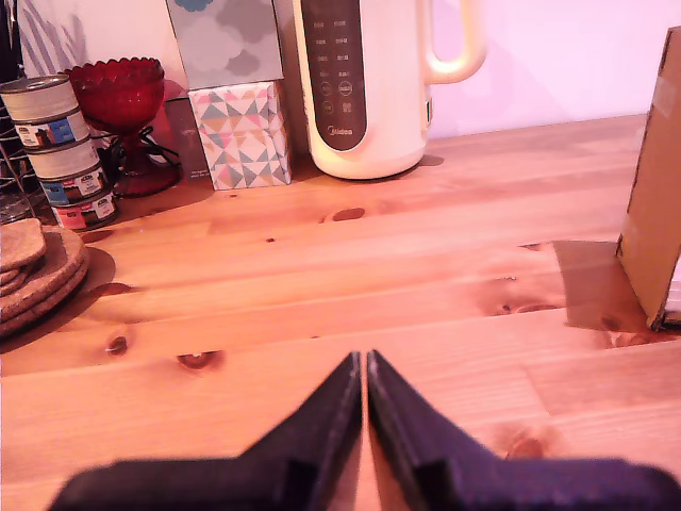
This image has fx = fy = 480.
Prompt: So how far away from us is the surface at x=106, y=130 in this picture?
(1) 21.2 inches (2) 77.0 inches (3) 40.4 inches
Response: 1

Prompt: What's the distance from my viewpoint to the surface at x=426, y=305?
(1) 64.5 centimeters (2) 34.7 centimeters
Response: 2

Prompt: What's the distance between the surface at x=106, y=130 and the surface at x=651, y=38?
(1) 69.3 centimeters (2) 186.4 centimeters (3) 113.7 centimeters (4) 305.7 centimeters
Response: 1

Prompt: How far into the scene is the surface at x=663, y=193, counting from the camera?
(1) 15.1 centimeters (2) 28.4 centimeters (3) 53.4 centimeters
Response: 2

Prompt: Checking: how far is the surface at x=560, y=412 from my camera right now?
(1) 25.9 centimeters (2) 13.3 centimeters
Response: 1

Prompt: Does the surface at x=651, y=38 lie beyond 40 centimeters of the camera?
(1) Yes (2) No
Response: 1

